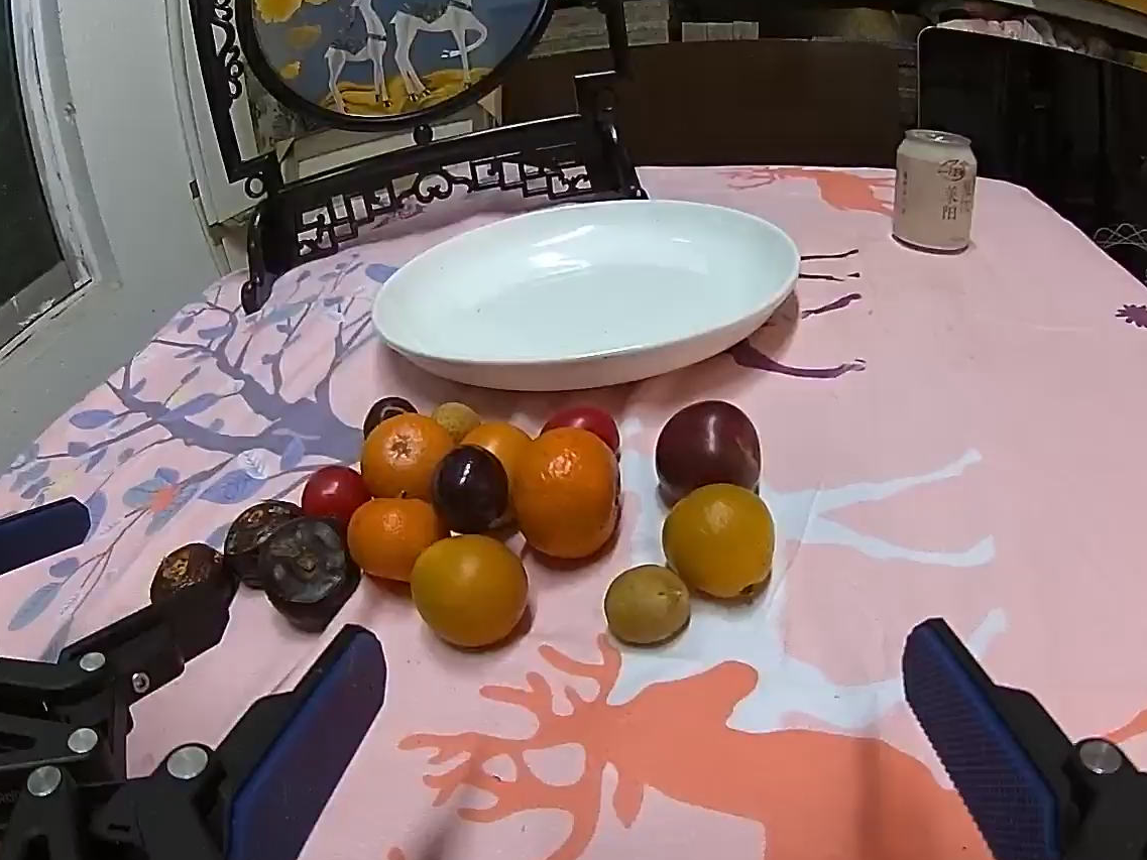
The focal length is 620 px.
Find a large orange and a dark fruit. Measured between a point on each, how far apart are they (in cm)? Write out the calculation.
Large orange: pixel (564, 490), depth ≈ 20.2 cm
Dark fruit: pixel (468, 481), depth ≈ 19.5 cm
Difference in the image plane ≈ 3.1 cm
Depth difference = 20.2 − 19.5 = 0.7 cm
Total distance = √(difference in the image plane² + depth difference²) = √(3.1² + 0.7²) = 3.2 cm
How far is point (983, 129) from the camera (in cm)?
91.5
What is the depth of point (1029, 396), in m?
0.268
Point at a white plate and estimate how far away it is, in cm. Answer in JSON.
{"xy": [586, 294], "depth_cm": 38.7}
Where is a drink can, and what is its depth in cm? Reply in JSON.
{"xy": [934, 204], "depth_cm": 40.7}
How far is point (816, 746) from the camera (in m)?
0.155
